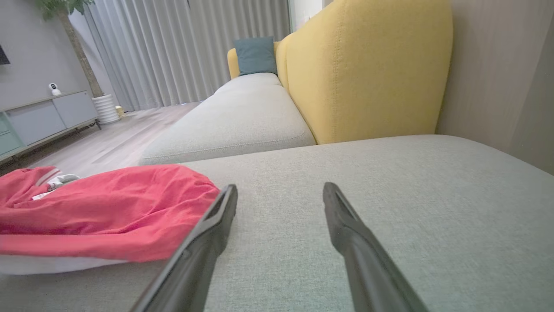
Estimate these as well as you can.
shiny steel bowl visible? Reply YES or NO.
NO.

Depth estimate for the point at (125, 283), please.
20.1 cm.

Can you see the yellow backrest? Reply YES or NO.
YES.

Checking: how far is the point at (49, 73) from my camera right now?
235.7 cm.

